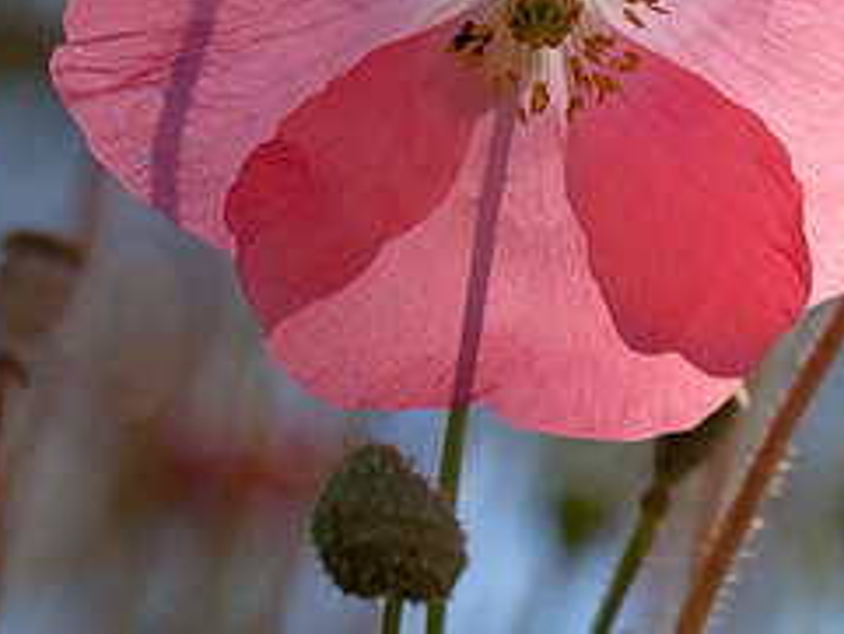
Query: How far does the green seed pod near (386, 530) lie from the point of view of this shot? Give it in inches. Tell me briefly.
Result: 7.0 inches.
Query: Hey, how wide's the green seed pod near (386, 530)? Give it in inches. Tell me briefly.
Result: It's about 0.4 inches across.
